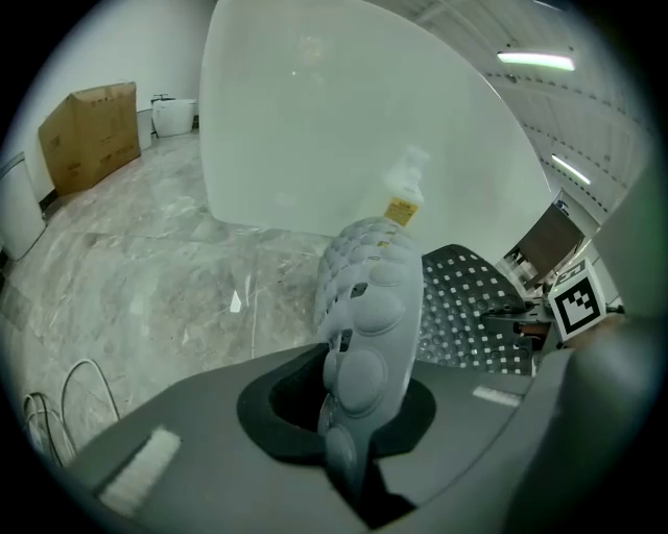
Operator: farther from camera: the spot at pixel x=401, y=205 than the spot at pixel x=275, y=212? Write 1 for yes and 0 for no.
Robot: 0
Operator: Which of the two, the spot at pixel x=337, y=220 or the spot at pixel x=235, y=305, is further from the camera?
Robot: The spot at pixel x=337, y=220.
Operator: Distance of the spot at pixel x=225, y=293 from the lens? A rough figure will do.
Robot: 274 millimeters.
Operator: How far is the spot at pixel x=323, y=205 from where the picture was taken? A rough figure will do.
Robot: 393 millimeters.
